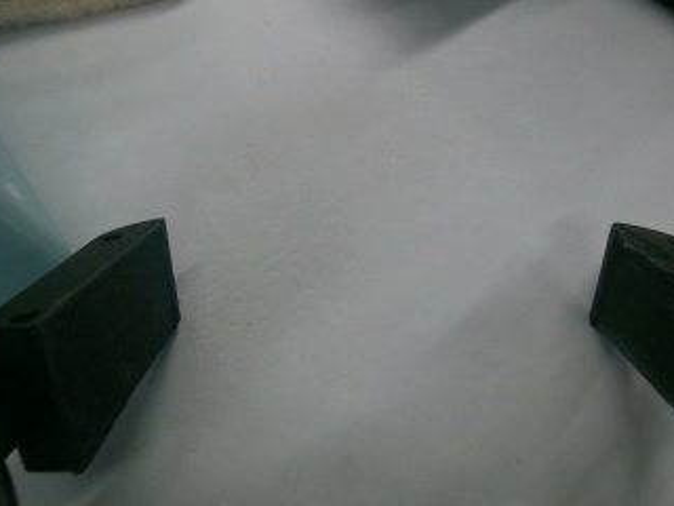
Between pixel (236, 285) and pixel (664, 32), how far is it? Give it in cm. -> 14.6 centimetres
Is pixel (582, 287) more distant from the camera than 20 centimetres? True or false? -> False
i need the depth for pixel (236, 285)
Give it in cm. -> 10.3 centimetres
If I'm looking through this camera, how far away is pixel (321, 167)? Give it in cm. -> 11.5 centimetres
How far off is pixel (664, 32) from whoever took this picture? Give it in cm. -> 13.4 centimetres
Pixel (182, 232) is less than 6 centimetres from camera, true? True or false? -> False
